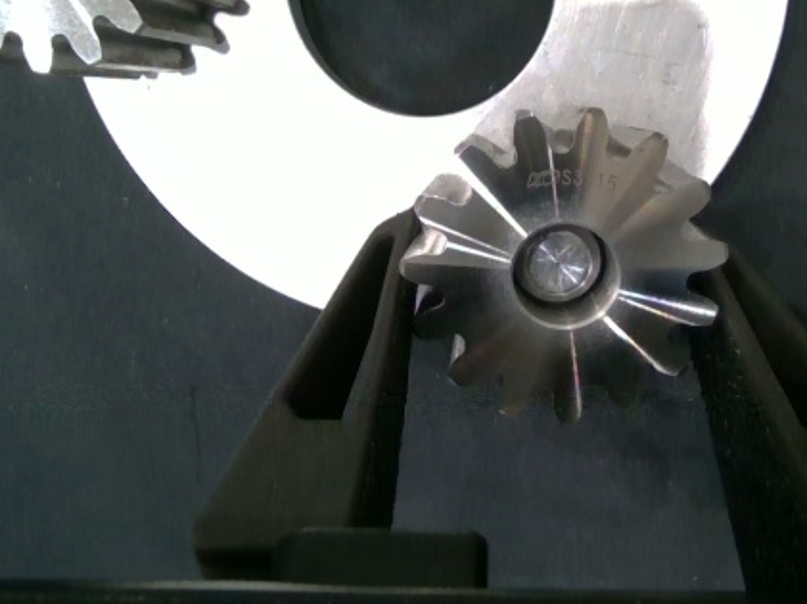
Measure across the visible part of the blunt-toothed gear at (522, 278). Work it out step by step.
Actual size ≈ 5.0 cm
Edge pixels: (417, 324), (708, 197)
Size in pixels = √((708 − 417)² + (324 − 197)²) = 318 px
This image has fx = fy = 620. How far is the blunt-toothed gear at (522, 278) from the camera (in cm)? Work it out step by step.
Distance from the camera = focal length × actual size / size in pixels = 620 × 5.0 / 318 = 9.7 cm
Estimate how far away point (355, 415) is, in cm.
7.6
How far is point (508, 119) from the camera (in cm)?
12.7
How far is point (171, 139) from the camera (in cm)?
12.9
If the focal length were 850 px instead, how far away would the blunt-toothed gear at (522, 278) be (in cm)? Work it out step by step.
Distance from the camera = focal length × actual size / size in pixels = 850 × 5.0 / 318 = 13.4 cm
